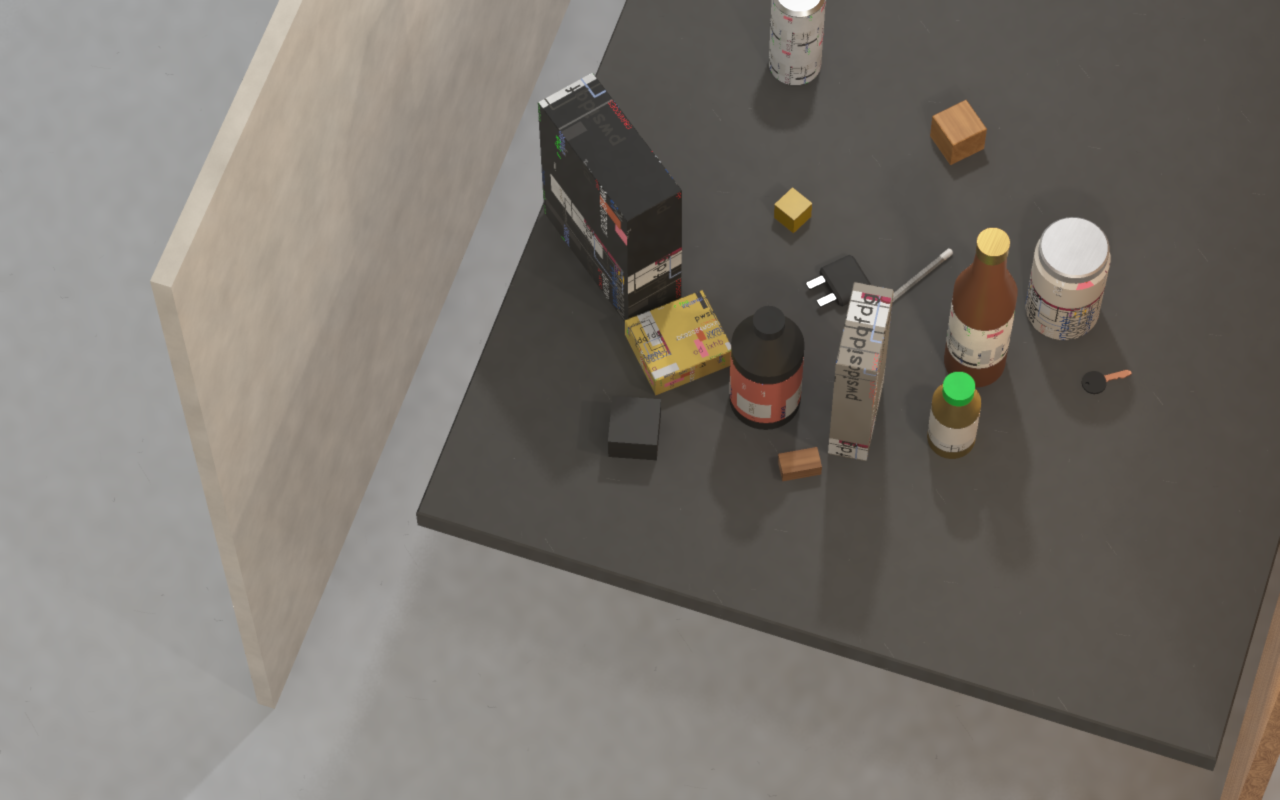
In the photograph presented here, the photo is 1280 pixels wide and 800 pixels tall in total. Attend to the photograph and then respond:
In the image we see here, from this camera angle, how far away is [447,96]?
4029mm

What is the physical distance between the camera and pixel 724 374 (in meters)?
3.570

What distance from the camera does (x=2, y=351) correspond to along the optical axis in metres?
4.291

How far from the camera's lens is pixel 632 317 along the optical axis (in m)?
3.579

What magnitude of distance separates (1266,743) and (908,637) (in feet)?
1.162

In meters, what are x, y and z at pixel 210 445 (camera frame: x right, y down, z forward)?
(-0.409, 0.043, 3.504)

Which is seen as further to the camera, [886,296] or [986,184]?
[986,184]

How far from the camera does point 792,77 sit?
3.703 metres

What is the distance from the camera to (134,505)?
13.774ft

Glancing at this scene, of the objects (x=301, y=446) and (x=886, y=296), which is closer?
(x=886, y=296)

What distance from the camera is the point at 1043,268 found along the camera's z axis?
3495 millimetres

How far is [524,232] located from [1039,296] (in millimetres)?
984

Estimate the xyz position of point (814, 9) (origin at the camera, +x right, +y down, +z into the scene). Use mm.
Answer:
(171, -383, 3605)

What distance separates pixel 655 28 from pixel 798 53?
0.172 m

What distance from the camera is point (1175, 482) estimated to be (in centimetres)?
351.3

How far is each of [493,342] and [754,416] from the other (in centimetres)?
27.1

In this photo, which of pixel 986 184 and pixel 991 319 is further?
pixel 986 184
